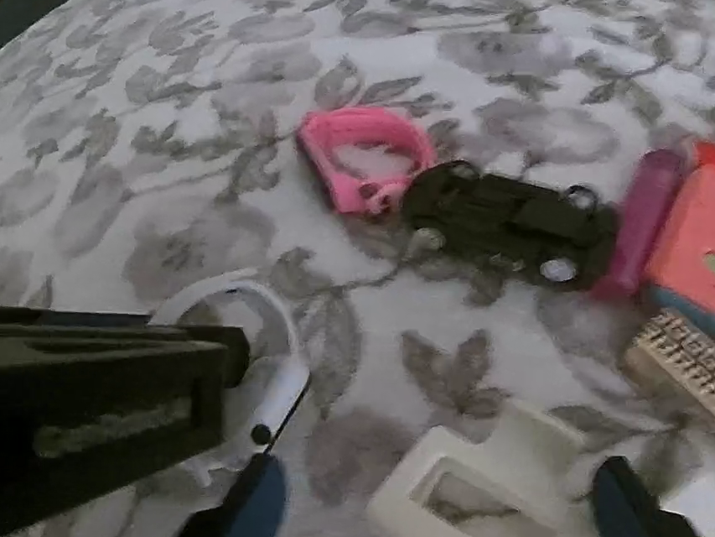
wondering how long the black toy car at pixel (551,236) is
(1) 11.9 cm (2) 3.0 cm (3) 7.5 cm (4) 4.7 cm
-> (3)
